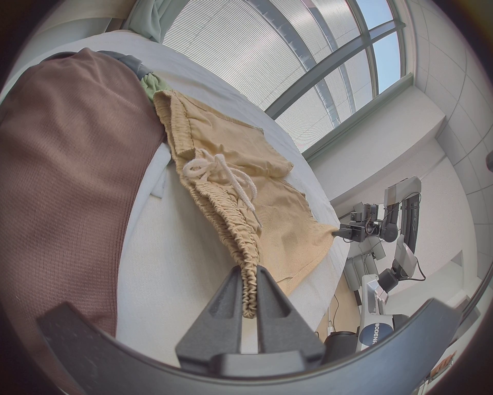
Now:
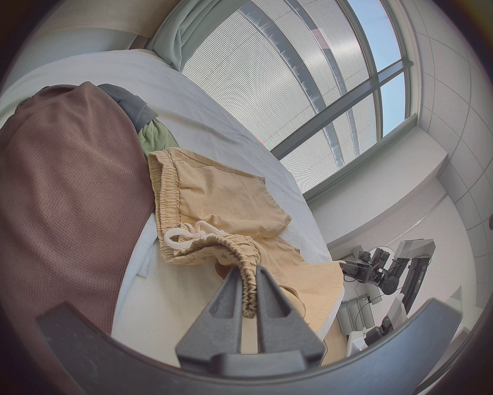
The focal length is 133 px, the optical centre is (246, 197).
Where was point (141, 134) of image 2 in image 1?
[143, 82]
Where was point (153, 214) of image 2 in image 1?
[164, 141]
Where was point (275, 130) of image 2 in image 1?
[266, 90]
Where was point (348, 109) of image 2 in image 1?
[340, 65]
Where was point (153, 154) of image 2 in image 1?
[160, 91]
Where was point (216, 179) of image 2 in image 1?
[218, 121]
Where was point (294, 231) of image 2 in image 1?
[298, 179]
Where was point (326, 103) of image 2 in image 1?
[317, 60]
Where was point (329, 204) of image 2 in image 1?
[327, 163]
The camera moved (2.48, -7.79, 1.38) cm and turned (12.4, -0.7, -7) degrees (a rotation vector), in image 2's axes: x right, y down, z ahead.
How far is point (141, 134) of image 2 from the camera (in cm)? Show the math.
Same point in image 1: (143, 82)
Lens distortion: too large to triangulate
Depth: about 17.4 cm
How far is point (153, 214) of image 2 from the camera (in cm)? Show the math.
Same point in image 1: (164, 141)
Lens distortion: too large to triangulate
Depth: about 16.6 cm
